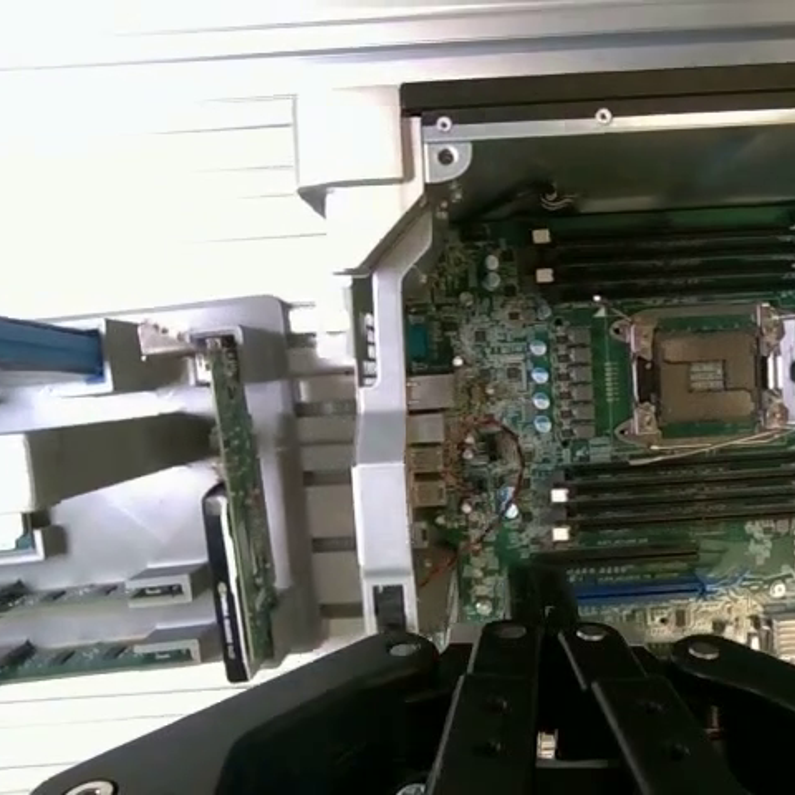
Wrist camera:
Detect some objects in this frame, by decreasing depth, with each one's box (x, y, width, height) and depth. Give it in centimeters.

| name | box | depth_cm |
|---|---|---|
| CPU socket | [611, 305, 172, 144] | 35.8 |
| blue plastic part | [571, 576, 140, 30] | 35.8 |
| black RAM slot | [533, 543, 166, 23] | 35.8 |
| green circuit board | [202, 335, 75, 336] | 30.7 |

